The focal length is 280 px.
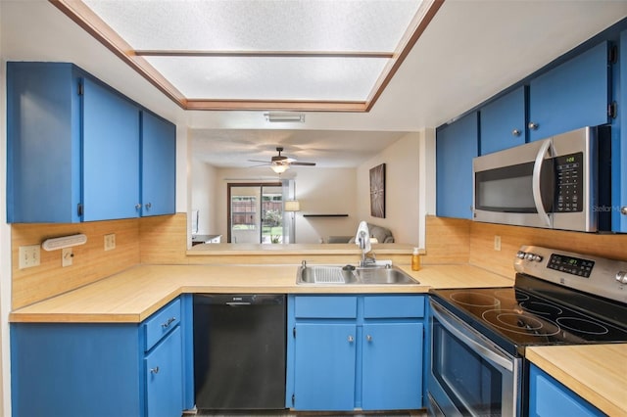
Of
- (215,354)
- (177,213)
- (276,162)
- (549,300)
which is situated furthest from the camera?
(276,162)

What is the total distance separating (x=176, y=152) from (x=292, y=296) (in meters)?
1.51

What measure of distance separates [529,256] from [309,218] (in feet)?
17.8

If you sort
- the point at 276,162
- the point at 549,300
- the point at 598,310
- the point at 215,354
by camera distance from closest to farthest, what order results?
the point at 598,310 → the point at 549,300 → the point at 215,354 → the point at 276,162

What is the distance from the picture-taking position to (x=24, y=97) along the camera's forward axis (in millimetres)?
1256

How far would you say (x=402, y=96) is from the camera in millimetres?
1638

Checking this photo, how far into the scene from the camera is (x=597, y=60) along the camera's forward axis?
1.04m

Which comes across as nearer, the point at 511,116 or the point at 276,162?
the point at 511,116

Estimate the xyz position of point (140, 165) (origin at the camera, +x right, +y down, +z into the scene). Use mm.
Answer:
(-1117, -275, 1799)

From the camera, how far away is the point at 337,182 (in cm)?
682

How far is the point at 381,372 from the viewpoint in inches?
70.1

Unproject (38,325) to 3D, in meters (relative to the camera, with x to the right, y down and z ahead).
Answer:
(-1.27, 0.54, 1.29)

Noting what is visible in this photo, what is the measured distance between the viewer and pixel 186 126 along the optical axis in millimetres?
2291

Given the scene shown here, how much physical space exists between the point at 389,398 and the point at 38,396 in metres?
1.86

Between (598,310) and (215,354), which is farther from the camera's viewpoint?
(215,354)

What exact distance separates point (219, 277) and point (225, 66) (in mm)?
1325

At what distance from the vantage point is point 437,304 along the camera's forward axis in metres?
1.62

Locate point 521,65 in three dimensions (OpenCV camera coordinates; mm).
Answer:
(953, -657, 1274)

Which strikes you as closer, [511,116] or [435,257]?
[511,116]

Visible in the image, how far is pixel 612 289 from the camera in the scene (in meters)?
1.16

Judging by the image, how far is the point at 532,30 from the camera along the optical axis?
104 centimetres

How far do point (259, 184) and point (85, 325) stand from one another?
231 inches

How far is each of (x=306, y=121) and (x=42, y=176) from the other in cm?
153
